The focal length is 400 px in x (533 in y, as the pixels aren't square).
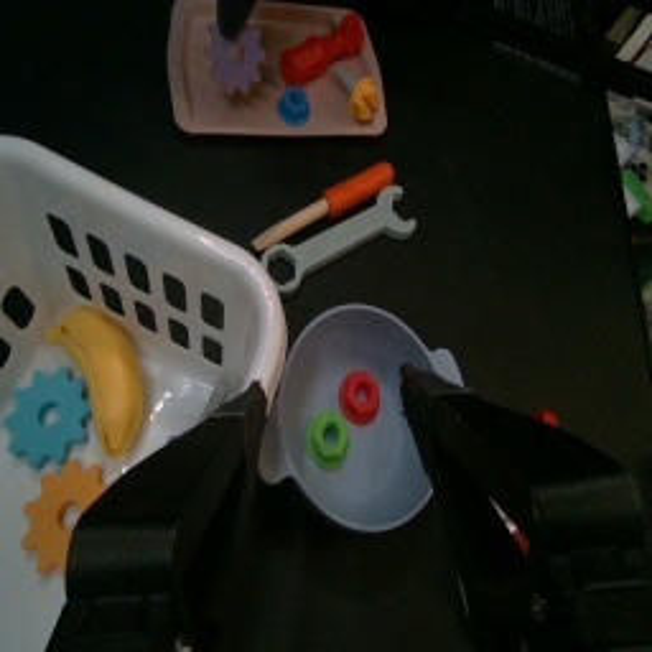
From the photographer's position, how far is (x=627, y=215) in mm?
464

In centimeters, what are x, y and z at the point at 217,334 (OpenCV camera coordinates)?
(-7.3, 0.3, 26.6)

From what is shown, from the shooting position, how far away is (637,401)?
386 millimetres

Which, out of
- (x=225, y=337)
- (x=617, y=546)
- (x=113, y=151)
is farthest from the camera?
(x=113, y=151)

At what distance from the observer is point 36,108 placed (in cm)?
36.0

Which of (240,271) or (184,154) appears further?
(184,154)

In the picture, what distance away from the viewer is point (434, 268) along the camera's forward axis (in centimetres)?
38.7

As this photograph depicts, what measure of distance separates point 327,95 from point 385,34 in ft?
0.388

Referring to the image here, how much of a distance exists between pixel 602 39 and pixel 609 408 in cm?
42.1

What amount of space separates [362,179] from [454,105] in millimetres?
164

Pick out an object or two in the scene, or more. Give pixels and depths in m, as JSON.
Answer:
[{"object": "plate", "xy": [383, 480], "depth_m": 0.303}]

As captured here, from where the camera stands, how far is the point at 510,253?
41.1cm

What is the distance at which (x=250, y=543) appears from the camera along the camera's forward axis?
0.285 meters

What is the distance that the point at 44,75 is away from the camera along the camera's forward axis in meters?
0.372

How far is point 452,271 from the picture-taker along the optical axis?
15.37 inches

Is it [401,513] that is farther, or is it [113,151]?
[113,151]

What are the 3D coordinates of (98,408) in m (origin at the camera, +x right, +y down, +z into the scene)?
(-0.154, 0.040, 0.267)

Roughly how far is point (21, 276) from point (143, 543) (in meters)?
0.262
